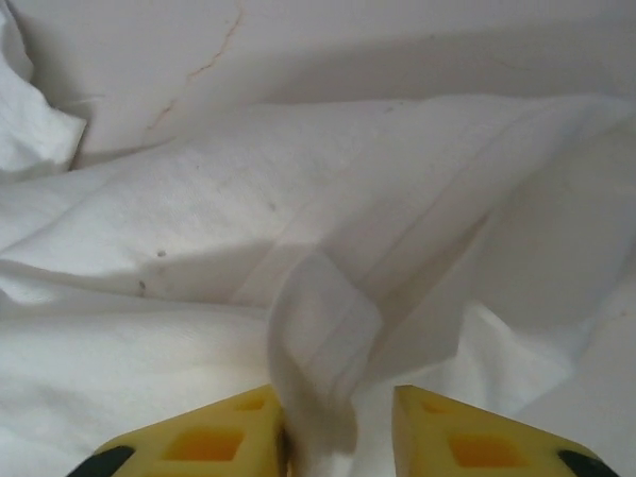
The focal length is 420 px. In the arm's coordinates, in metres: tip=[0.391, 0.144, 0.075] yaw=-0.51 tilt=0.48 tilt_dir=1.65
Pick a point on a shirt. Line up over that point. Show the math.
Shirt: at (319, 213)
Going straight down, the gripper lands at: (344, 404)
Gap right in the image ~ -0.008 m
Gap up in the image ~ 0.043 m
Image right, in the arm's axes = (cos(yaw), sin(yaw)) = (cos(-0.51), sin(-0.51)) = (0.873, -0.488)
Image up, in the arm's axes = (-sin(yaw), cos(yaw)) = (0.488, 0.873)
Move = gap right * image right + gap up * image up = -0.008 * (0.873, -0.488) + 0.043 * (0.488, 0.873) = (0.014, 0.041) m
Goal = tip + move = (0.391, 0.144) + (0.014, 0.041) = (0.405, 0.185) m
Distance to move = sqrt(0.014**2 + 0.041**2) = 0.043 m
Lined up to begin with (within 0.02 m)? 0.043 >= 0.02, so no
